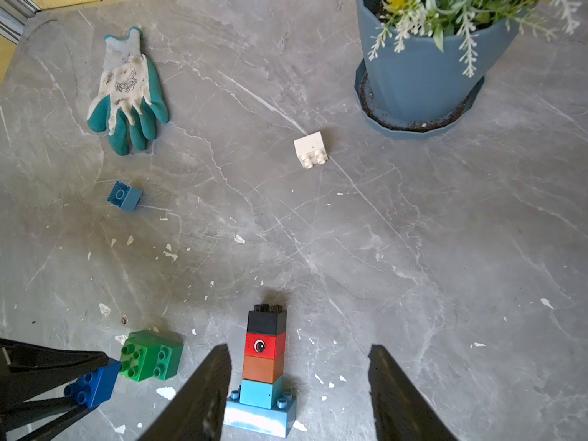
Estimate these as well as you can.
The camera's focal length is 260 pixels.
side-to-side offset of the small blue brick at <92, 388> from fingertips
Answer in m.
Left by 0.166 metres.
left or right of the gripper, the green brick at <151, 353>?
Left.
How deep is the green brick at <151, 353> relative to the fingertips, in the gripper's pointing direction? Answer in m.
~0.122 metres.
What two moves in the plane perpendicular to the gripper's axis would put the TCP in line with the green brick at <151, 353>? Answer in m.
Left by 0.155 metres and down by 0.163 metres.
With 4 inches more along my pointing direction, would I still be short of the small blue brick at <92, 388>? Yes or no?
No.
